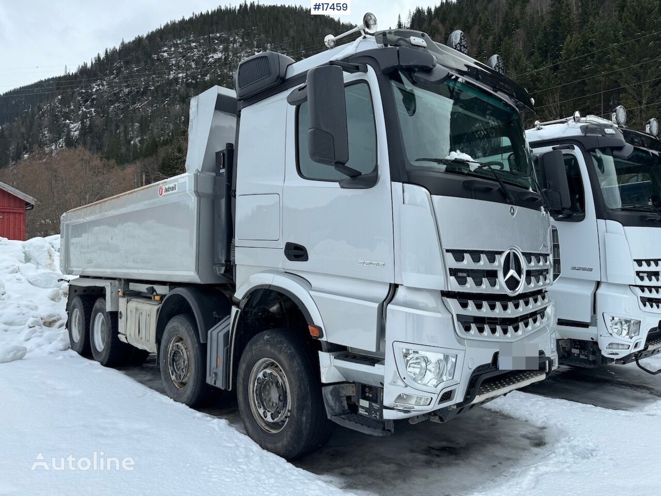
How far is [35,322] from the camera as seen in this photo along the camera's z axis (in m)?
8.84

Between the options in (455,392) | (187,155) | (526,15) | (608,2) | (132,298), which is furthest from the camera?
(526,15)

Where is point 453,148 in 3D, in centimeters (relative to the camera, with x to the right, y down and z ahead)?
(85, -69, 354)

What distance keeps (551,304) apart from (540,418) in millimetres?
1424

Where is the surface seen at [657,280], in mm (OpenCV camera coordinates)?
(3771, 378, 5902)

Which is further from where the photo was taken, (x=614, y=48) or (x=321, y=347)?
(x=614, y=48)

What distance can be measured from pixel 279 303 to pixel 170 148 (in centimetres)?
5586

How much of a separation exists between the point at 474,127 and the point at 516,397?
3.27m

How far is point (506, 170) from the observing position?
155 inches

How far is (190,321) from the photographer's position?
17.4 ft

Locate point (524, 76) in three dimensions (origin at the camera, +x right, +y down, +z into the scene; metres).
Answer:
(13.17, -11.63, 34.69)

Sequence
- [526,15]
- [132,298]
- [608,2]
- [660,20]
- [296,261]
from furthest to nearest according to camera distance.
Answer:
[526,15], [608,2], [660,20], [132,298], [296,261]

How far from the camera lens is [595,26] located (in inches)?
1406

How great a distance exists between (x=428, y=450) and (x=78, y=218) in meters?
6.84

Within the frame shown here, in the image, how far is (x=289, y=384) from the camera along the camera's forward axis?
12.6 ft

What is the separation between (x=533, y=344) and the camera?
3.67 meters

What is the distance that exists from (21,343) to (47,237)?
11.4 meters

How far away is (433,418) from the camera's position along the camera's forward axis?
3.40m

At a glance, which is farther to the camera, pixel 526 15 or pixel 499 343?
pixel 526 15

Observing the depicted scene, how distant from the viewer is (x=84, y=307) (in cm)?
824

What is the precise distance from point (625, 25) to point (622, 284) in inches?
1352

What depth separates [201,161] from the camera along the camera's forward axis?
17.1ft
